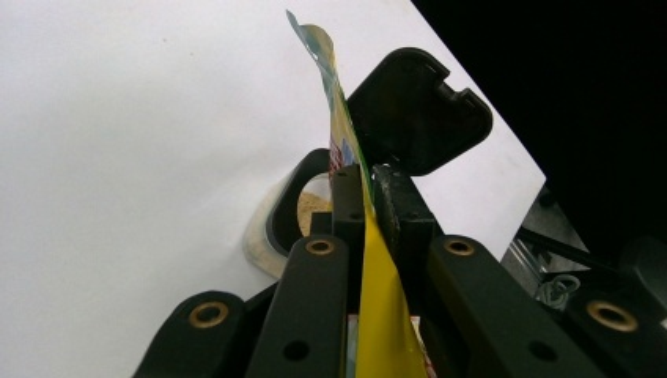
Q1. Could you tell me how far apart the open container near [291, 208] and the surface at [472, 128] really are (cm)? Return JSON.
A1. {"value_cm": 11.3}

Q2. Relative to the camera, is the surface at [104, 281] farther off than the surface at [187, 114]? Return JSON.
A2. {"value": false}

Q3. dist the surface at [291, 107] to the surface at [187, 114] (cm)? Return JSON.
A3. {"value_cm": 9.1}

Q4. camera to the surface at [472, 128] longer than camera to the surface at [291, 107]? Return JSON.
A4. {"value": false}

